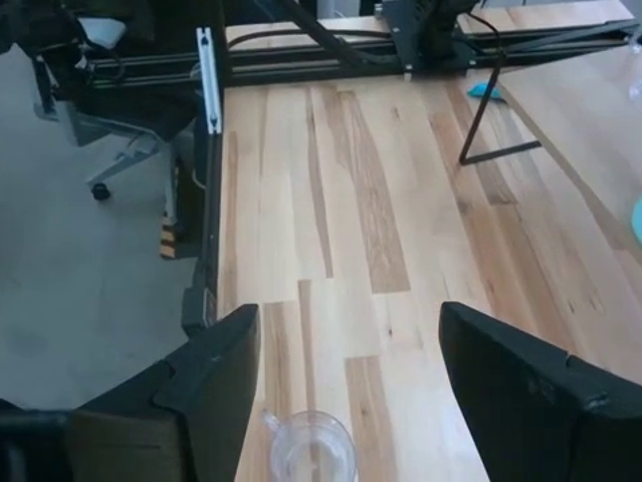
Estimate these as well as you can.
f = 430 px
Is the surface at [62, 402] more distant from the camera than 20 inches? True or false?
True.
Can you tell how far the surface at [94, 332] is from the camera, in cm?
About 137.4 centimeters.
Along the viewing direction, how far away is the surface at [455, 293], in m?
About 0.519 meters.
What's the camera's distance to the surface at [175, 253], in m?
About 1.523 meters.
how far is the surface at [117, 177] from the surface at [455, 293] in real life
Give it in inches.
About 63.0 inches.
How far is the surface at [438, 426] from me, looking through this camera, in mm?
About 438 millimeters.
